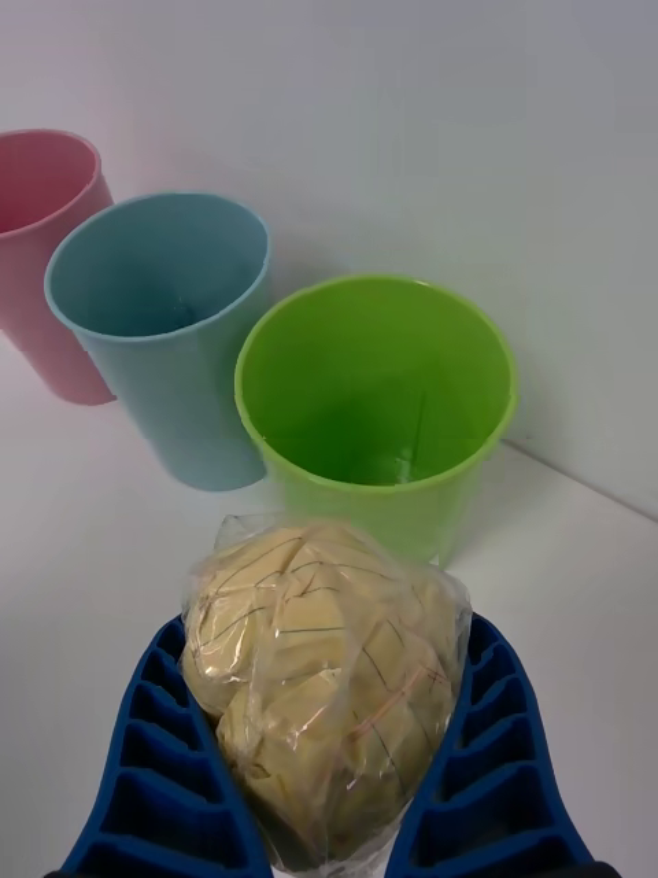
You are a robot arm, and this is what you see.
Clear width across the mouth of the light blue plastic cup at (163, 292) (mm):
159mm
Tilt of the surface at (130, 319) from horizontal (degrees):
87°
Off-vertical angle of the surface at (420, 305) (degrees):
3°
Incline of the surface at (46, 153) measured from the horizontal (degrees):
81°
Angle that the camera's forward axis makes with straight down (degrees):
34°
